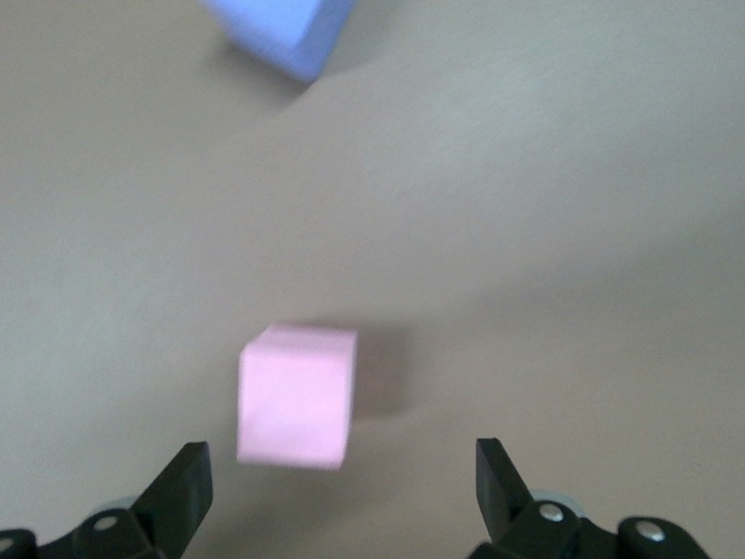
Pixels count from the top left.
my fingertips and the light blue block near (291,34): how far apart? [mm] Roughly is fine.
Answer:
roughly 200 mm
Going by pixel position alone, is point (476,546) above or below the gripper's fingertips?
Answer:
In the image, point (476,546) is below the gripper's fingertips.
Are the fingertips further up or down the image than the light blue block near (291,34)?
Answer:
The fingertips are further down in the image.
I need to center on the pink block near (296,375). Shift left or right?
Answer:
Confirmed: left.
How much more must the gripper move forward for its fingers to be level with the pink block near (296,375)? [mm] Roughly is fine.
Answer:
80 mm.
